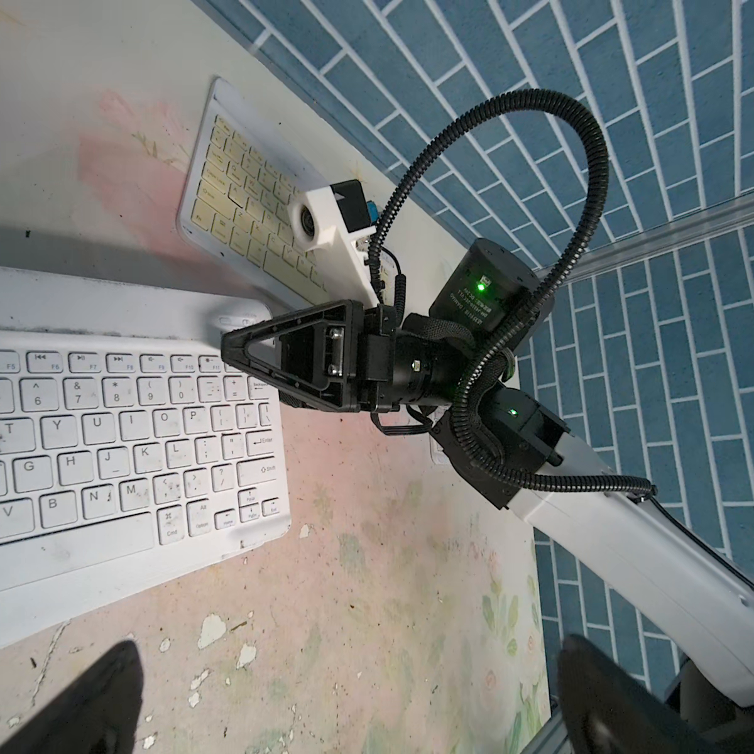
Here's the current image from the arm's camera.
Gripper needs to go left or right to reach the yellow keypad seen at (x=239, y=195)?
Going by the photo, left.
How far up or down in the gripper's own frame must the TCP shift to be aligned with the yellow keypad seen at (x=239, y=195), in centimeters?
You'd move 7.2 cm up.
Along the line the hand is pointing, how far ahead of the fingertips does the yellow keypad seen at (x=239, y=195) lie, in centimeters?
About 31.6 cm.
